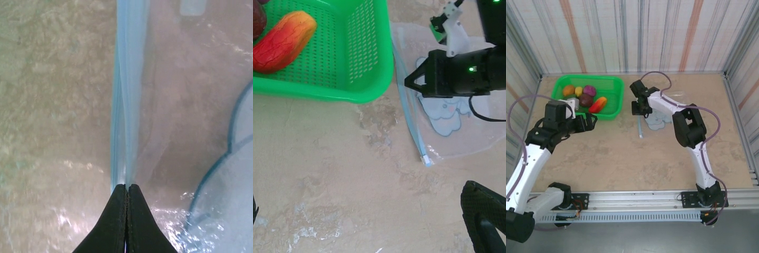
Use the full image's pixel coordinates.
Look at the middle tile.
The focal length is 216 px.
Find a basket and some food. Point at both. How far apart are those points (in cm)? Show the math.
Basket: at (367, 54), depth ≈ 32.1 cm
Food: at (282, 41), depth ≈ 29.0 cm
Gap in the image plane ≈ 11.7 cm
Depth gap = 32.1 - 29.0 = 3.1 cm
Total distance = sqrt(gap in the image plane^2 + depth gap^2) = sqrt(11.7^2 + 3.1^2) = 12.1 cm
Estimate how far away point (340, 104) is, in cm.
35.3
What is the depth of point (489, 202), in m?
0.07
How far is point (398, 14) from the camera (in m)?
0.48
